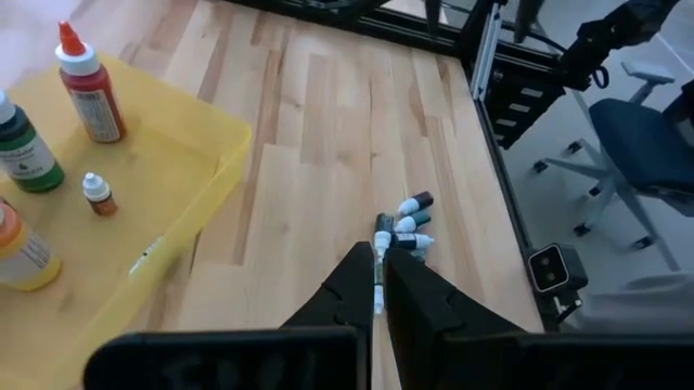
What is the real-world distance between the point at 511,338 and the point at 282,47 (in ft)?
1.81

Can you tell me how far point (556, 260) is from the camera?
37.0 cm

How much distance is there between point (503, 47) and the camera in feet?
2.19

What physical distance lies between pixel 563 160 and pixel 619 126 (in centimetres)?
34.1

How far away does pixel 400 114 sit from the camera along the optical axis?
1.665 ft

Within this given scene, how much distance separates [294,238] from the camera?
13.97 inches

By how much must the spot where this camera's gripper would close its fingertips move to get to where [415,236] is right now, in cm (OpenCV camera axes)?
(6.0, 2.2, 26.6)

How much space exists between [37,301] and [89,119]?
0.16 m

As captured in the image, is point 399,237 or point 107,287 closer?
point 107,287

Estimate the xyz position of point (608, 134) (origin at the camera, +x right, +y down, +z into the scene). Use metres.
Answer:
(1.153, -0.283, 1.549)

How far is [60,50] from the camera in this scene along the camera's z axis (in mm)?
282

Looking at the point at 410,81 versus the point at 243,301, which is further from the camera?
the point at 410,81

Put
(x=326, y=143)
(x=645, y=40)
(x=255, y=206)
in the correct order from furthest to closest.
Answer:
(x=645, y=40) > (x=326, y=143) > (x=255, y=206)

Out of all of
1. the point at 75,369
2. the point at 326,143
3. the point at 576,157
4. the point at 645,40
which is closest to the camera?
the point at 75,369

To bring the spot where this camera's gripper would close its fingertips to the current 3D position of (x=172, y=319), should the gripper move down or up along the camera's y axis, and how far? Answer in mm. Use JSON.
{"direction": "down", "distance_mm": 80}

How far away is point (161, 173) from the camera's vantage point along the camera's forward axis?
0.36m

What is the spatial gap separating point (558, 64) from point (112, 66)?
74.5 cm

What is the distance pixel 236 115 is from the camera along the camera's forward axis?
42.6cm

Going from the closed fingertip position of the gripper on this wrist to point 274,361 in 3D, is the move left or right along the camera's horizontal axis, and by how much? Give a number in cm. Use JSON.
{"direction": "left", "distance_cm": 1.8}

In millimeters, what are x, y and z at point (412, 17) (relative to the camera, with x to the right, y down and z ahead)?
(114, -330, 638)

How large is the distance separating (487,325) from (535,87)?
74.9 centimetres

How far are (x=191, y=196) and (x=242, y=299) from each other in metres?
0.12

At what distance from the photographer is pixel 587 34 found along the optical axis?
0.64m

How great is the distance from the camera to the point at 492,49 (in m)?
0.58

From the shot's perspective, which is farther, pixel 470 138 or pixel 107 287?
pixel 470 138

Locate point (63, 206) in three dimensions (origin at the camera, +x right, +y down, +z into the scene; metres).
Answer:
(-0.258, 0.007, 0.312)

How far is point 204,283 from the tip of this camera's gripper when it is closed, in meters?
0.25
